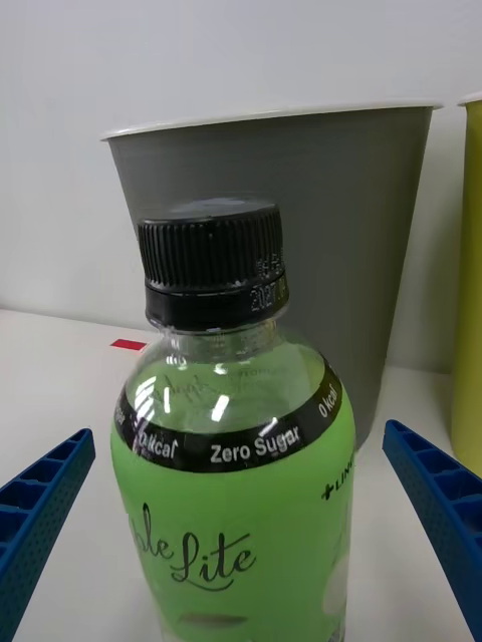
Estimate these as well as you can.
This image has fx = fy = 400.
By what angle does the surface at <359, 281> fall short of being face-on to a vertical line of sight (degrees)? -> 84
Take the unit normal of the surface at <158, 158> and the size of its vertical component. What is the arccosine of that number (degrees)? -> 79
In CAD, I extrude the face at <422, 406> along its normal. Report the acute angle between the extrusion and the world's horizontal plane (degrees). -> 90
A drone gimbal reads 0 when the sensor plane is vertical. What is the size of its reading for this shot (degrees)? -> 25
